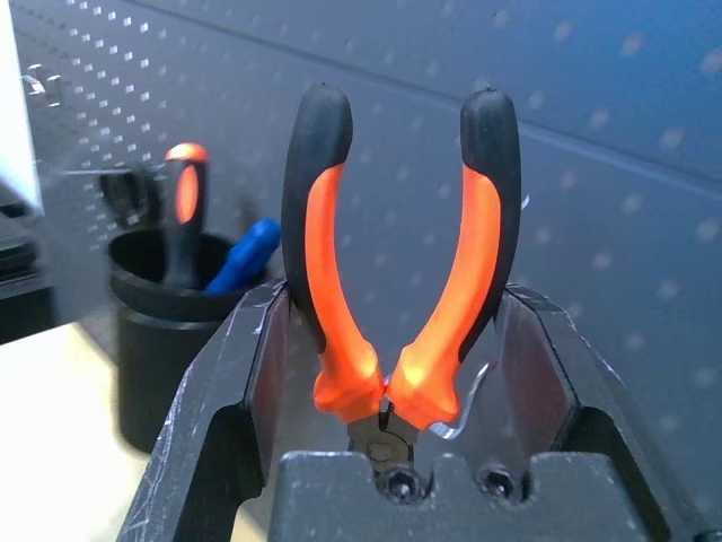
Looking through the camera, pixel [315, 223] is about 0.113 m away.
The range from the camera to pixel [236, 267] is 0.244 m.
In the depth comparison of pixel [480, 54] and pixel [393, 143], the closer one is pixel [480, 54].
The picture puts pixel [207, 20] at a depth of 0.288 m.
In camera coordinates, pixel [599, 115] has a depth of 0.166 m.
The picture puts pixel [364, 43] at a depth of 0.221 m.
